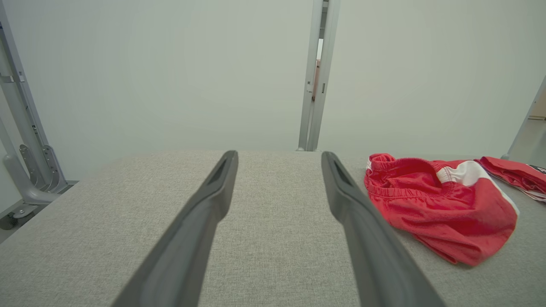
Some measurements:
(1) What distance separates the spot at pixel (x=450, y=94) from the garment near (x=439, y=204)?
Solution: 76.3 cm or so.
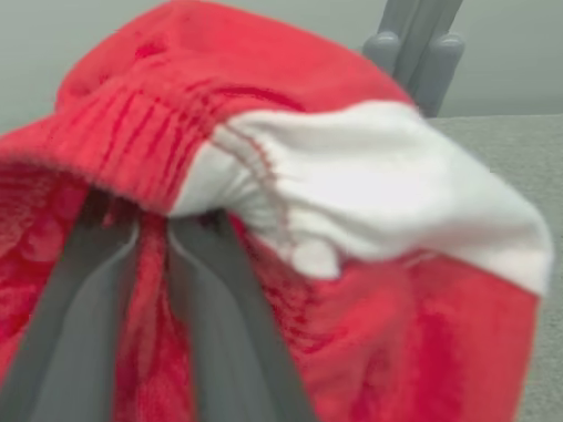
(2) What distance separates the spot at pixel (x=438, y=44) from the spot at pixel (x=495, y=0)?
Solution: 6.9 cm or so.
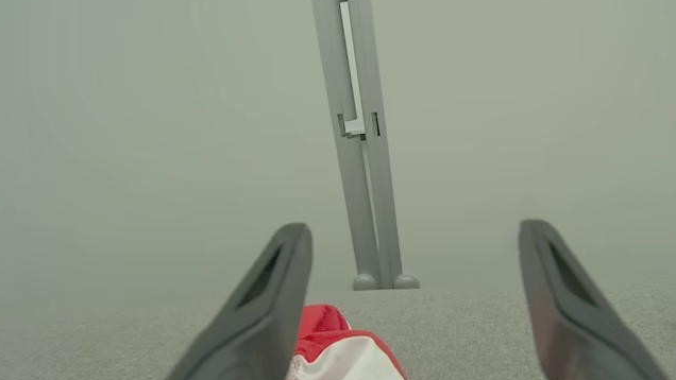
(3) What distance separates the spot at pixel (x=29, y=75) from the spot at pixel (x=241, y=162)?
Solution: 36.8 cm or so.
